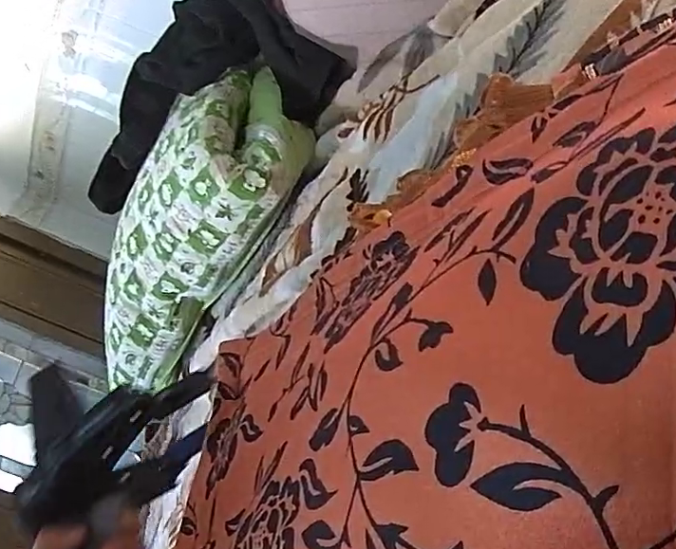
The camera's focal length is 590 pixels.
Operator: Tell me how far into the scene point (535,443) sits, measured from the camera. Measure in centimetres. Reply in plain English.
Robot: The distance between the camera and point (535,443) comes out to 12.3 cm.
Operator: Compare the depth of point (439,129) and point (219,272); which is closer to the camera? Reply in plain English.
Robot: Weighing point (439,129) against point (219,272) for camera distance, the nearer is point (439,129).
Operator: Measured from the camera, is point (399,478) farther than point (203,514)? (Y/N)
Robot: N
Operator: depth of point (646,415)
Measure in centimetres. Reply in plain English.
Robot: The camera depth at point (646,415) is 10.0 cm.
Operator: How far off is point (535,443) from point (399,478)? Measure in centimetres. Reply in plain English.
Robot: From point (399,478) to point (535,443) it is 5.4 cm.
Operator: I want to know how far point (646,415) is from point (203,514). Measure in centimetres. Reply in plain English.
Robot: The direct distance between point (646,415) and point (203,514) works out to 34.2 cm.
Operator: Estimate the distance that separates point (439,129) and point (25,515). Measure in centimetres. Reply in plain English.
Robot: The straight-line distance between point (439,129) and point (25,515) is 38.0 cm.
